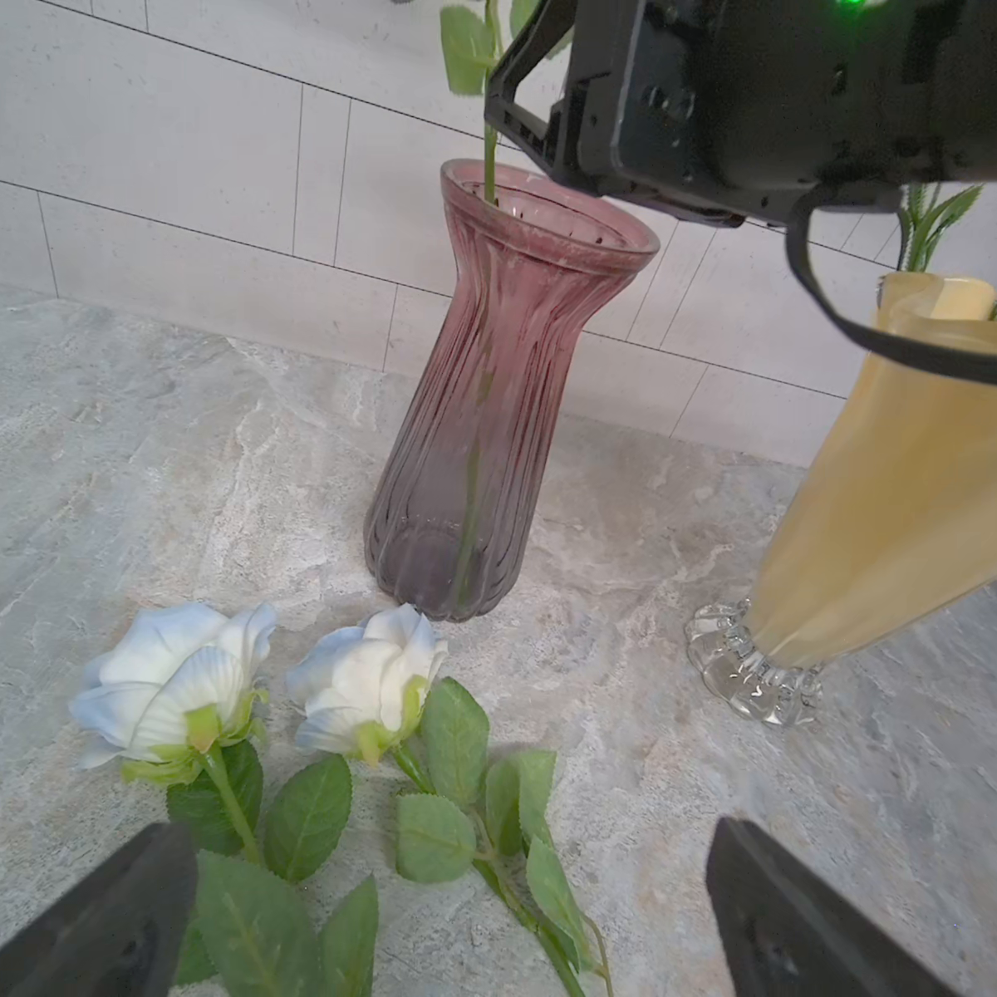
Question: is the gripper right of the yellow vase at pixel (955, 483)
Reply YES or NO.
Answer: NO

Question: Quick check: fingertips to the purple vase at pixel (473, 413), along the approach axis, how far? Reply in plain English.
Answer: The gripper's remaining advance to be level with the purple vase at pixel (473, 413) is 20.5 centimeters.

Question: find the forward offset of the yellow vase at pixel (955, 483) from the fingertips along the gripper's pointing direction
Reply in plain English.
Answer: The remaining forward travel before the fingers are even with the yellow vase at pixel (955, 483) is 15.6 centimeters.

